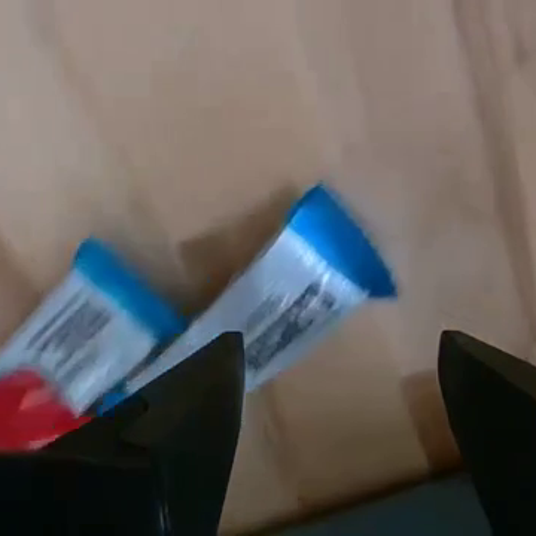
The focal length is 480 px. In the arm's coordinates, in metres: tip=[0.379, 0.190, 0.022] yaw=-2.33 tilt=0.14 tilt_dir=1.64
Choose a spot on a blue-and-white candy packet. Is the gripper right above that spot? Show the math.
Blue-and-white candy packet: at (317, 273)
Spot straight below the gripper: (350, 313)
Offset right in the image ≈ -0.008 m
Offset up in the image ≈ 0.012 m
Image right, in the arm's axes = (cos(yaw), sin(yaw)) = (cos(-2.33), sin(-2.33)) = (-0.688, -0.725)
Image up, in the arm's axes = (-sin(yaw), cos(yaw)) = (0.725, -0.688)
Move = offset right × image right + offset up × image up = -0.008 × (-0.688, -0.725) + 0.012 × (0.725, -0.688) = (0.014, -0.002) m
Goal = tip + move = (0.379, 0.190) + (0.014, -0.002) = (0.393, 0.188) m
Length of the move = √(0.014² + (-0.002)²) = 0.014 m
Lined up (within 0.02 m)? 0.014 < 0.02, so yes
